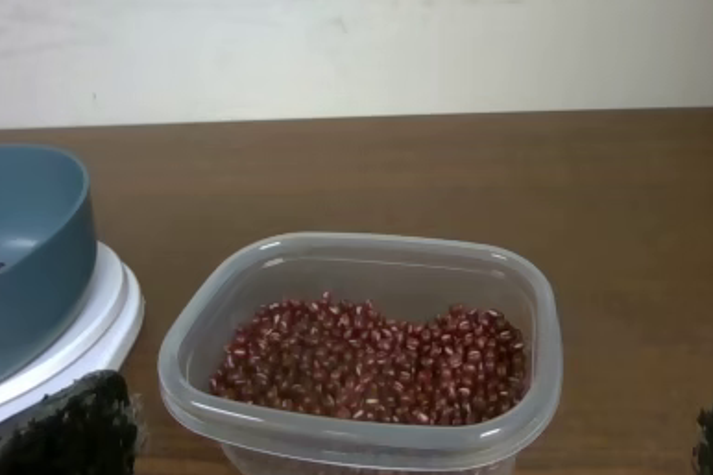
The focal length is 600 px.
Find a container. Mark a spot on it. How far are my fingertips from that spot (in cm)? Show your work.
Where the fingertips would meet: at (423, 407), depth ~ 9.5 cm
Container: at (359, 464), depth ~ 20.1 cm
Ahead = object depth - fingertip depth = 20.1 - 9.5 = 10.6 cm
Right of the fingertips ~ -2.2 cm
Down from the fingertips ~ 5.9 cm
Distance = sqrt(ahead**2 + right**2 + down**2) = sqrt(10.6**2 + (-2.2)**2 + 5.9**2) = 12.3 cm
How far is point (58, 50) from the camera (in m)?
0.601
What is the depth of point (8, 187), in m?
0.353
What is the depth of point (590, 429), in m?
0.288
